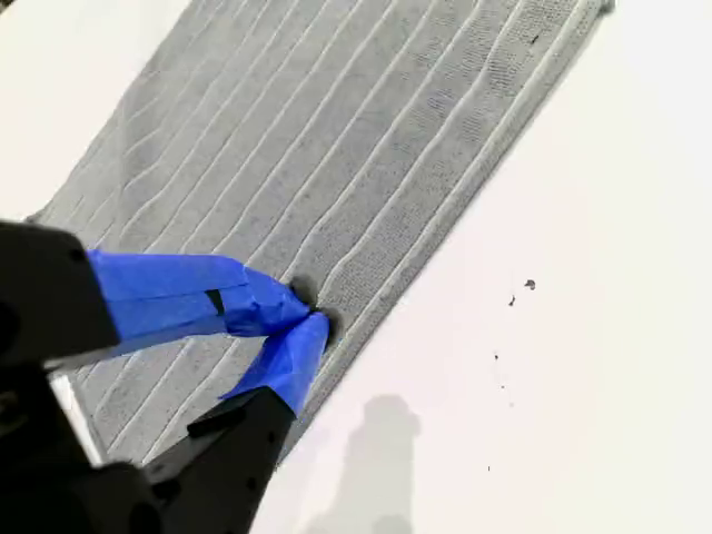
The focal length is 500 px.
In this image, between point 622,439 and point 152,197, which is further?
point 152,197

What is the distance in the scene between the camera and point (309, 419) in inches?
7.97

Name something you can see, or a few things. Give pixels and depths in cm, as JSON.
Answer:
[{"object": "towel", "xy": [335, 146], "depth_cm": 22.9}]

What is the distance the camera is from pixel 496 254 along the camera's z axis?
18.1 centimetres

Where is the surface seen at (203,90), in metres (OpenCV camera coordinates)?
(-0.091, -0.102, 0.293)

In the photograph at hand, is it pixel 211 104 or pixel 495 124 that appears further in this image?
pixel 211 104

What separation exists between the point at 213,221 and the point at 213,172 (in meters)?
0.029

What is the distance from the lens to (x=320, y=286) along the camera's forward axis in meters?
0.212

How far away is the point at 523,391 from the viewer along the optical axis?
165mm

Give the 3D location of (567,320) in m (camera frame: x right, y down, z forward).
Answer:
(0.067, 0.018, 0.164)

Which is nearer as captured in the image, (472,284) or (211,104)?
(472,284)

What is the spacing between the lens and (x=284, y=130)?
0.248 meters

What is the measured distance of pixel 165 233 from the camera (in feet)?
0.878

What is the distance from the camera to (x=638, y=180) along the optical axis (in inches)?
6.45

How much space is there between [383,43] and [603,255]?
13.8 centimetres

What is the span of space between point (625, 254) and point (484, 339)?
0.053 metres

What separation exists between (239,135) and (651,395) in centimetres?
21.6

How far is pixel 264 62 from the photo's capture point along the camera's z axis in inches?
10.71
